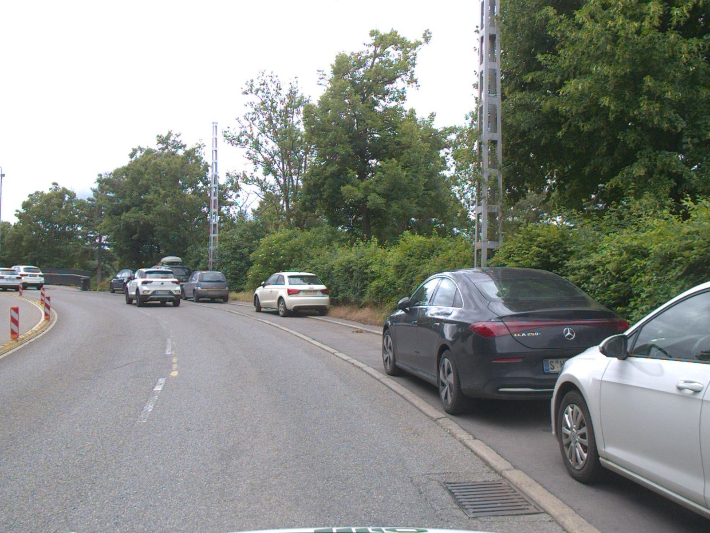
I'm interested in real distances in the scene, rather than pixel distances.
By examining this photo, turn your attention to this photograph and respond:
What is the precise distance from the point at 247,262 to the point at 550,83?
26.7 meters

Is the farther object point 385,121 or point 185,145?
point 185,145

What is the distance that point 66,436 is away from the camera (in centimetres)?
653

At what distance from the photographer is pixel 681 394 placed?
393 centimetres

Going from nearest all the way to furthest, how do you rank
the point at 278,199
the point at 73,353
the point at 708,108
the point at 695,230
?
the point at 695,230
the point at 708,108
the point at 73,353
the point at 278,199

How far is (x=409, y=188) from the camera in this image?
91.0 ft

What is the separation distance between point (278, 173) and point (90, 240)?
30.1m

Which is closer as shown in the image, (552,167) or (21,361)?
(21,361)

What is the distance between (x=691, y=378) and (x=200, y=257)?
38.0 m

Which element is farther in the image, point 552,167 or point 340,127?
point 340,127

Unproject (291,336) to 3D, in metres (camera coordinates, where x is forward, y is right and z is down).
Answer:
(17.03, -1.51, 1.57)

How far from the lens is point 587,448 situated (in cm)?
515

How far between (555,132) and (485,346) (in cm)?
835

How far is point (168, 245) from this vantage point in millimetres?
41925

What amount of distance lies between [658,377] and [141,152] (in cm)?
4729

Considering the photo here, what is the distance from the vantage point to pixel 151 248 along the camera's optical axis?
47533 millimetres

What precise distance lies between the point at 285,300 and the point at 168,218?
1971cm

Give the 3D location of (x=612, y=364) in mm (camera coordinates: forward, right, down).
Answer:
(4792, 1701, 616)

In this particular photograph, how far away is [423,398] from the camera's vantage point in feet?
27.7

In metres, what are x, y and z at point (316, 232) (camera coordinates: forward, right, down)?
(39.32, -2.12, -1.81)

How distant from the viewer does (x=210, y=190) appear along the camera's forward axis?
4195 centimetres

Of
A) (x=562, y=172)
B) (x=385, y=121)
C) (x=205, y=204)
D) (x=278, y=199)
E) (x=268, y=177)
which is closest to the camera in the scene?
(x=562, y=172)

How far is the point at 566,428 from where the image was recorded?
5.47m
